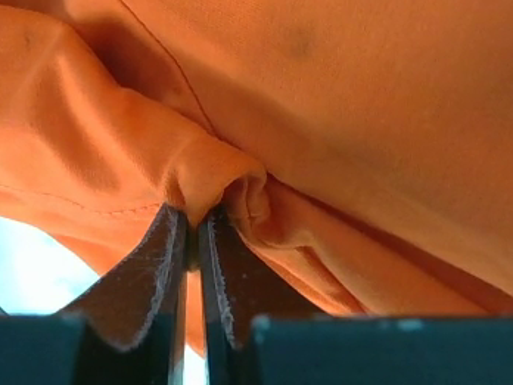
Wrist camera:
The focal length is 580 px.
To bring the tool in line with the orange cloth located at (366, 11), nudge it right.
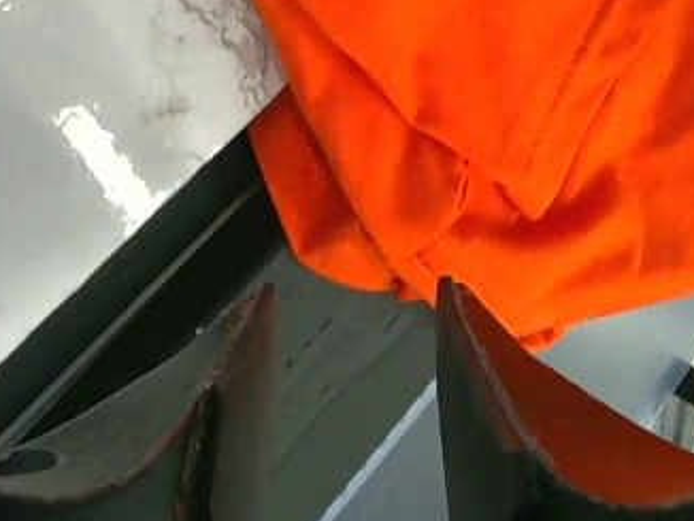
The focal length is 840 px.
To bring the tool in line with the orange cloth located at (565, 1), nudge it right.
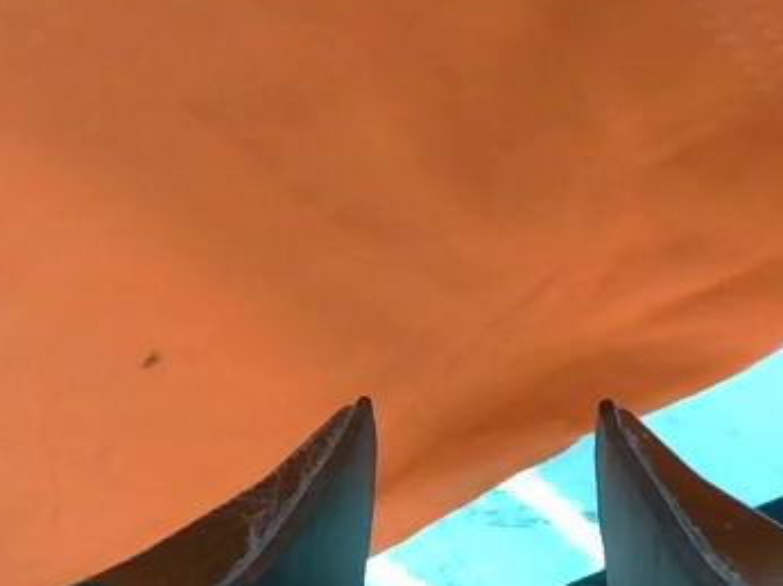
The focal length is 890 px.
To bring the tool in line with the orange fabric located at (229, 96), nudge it left.
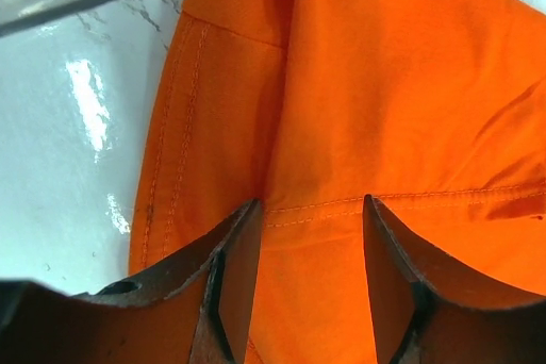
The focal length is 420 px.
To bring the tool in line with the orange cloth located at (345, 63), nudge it right.
